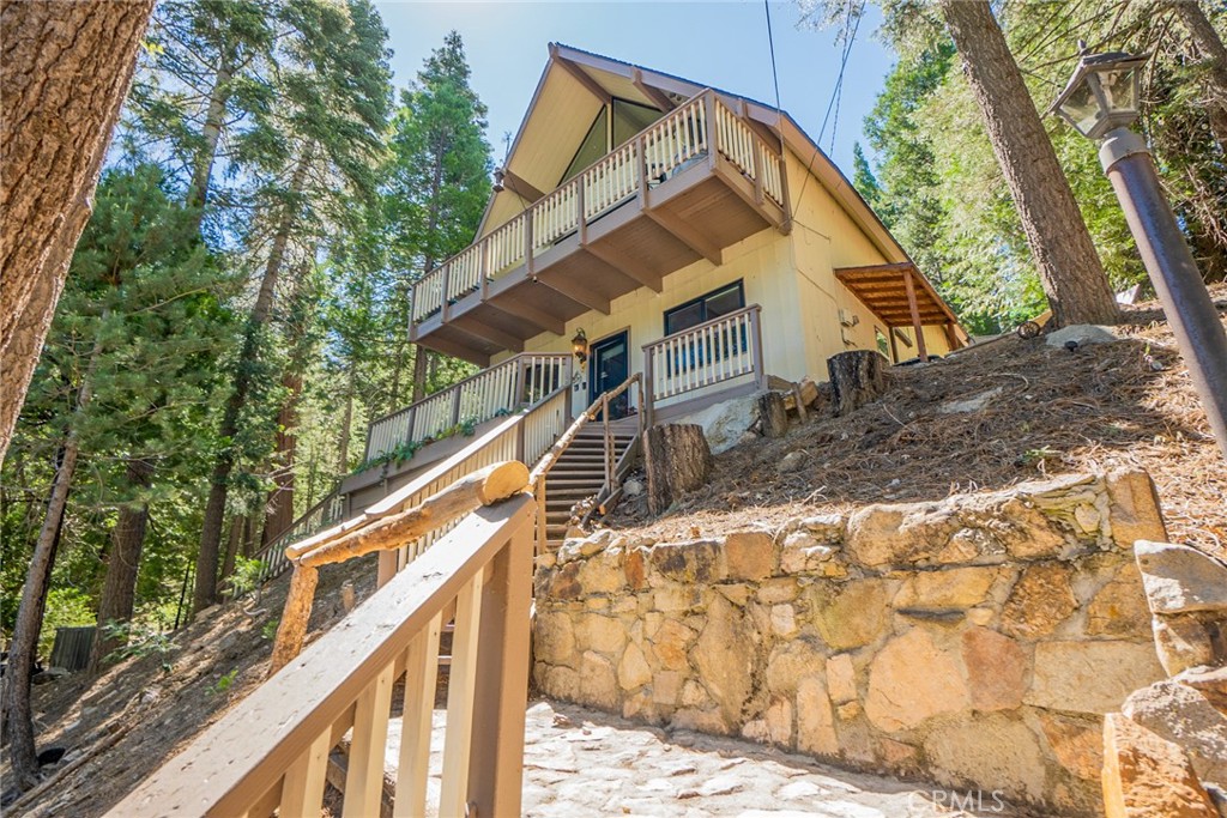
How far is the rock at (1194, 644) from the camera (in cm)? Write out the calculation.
Endpoints: (1154, 643), (1226, 643)
True size: about 24.0 cm
Size in pixels = 1226 - 1154 = 72 px
Focal length: about 560 px
Depth = focal length * true size / size in pixels = 560 * 24.0 / 72 = 186.7 cm
